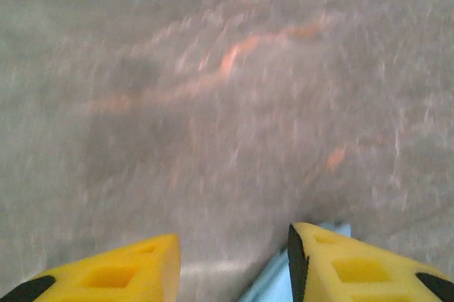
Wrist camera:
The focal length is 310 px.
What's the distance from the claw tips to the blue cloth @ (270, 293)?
166 millimetres

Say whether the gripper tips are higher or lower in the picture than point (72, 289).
higher

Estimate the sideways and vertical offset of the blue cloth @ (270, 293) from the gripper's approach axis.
right: 28 millimetres, then down: 141 millimetres

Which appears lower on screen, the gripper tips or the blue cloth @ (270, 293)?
the blue cloth @ (270, 293)

